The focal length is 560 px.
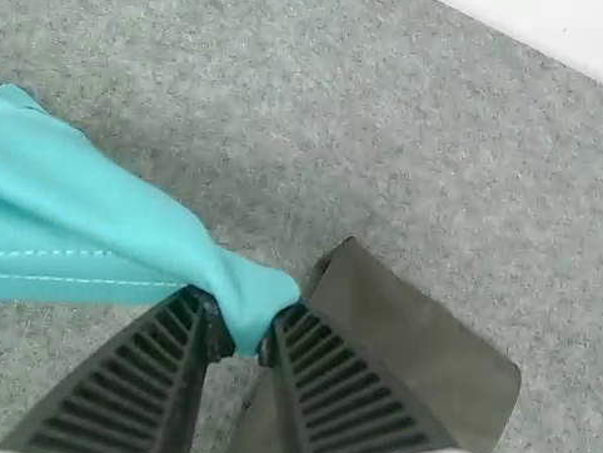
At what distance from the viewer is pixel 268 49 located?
15.91 inches

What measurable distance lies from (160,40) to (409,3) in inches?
8.57

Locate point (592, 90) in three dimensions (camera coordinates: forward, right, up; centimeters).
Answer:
(52.8, 26.9, 12.6)

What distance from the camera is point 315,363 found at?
0.343ft

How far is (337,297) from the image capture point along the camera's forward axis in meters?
0.357

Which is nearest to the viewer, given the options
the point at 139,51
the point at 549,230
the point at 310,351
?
the point at 310,351

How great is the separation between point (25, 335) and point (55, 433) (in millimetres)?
250

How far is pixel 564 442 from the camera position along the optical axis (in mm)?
424

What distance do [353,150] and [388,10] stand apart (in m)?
0.134

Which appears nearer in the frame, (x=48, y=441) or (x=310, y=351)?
(x=48, y=441)

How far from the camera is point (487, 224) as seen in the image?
44.4 cm

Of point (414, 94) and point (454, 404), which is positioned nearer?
point (454, 404)

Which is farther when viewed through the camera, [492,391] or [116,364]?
[492,391]

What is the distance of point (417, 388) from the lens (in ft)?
1.204

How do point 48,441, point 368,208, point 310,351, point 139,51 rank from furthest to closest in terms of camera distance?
point 368,208, point 139,51, point 310,351, point 48,441

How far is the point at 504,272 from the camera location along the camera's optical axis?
43.9 cm

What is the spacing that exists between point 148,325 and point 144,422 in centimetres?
2.5

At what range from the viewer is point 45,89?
0.336m

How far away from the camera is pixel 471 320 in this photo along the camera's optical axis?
0.417 meters

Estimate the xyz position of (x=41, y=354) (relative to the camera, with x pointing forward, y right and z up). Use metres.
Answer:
(0.305, -0.140, -0.069)

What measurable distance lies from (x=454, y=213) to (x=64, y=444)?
1.265ft

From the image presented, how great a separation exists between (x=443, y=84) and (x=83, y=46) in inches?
10.92

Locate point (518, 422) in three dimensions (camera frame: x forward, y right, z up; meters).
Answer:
(0.413, 0.153, -0.138)
